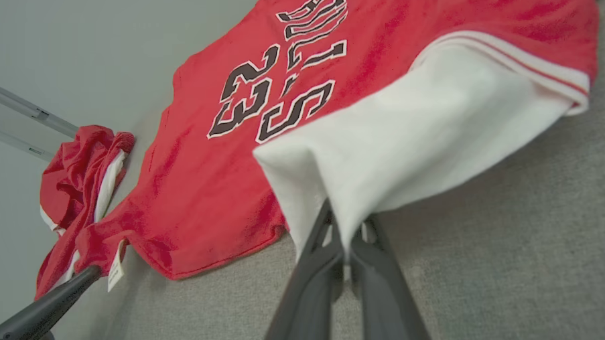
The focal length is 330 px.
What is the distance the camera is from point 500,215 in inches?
4.43

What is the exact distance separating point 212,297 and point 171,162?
0.533ft

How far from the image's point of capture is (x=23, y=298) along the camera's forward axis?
890mm

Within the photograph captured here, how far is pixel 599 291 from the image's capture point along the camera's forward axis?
8.8 centimetres

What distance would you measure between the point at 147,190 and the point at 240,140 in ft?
0.444

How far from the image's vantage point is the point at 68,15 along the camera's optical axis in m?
0.791

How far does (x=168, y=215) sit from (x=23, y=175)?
37.50 inches

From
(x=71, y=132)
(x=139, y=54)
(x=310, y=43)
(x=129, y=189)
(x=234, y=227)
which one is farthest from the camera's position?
(x=71, y=132)

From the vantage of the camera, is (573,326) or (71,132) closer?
(573,326)

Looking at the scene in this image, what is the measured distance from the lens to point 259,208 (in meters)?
0.187

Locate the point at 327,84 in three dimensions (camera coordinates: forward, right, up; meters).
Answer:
(0.201, 0.016, 0.052)

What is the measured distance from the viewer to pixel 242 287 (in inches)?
7.73

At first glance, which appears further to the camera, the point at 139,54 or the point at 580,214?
the point at 139,54

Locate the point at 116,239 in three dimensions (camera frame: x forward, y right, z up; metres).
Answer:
(0.283, -0.151, -0.057)

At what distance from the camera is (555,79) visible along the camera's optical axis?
0.097 metres

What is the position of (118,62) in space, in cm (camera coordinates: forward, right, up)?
(88.9, -46.7, 27.4)

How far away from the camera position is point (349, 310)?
14.2 cm

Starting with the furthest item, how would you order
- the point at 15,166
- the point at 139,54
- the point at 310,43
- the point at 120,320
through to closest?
1. the point at 15,166
2. the point at 139,54
3. the point at 120,320
4. the point at 310,43

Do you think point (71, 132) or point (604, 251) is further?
point (71, 132)

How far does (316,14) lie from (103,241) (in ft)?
0.830

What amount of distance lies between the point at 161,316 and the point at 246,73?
211 mm

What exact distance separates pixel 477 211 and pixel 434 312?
0.134 feet

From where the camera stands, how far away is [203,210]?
251 millimetres
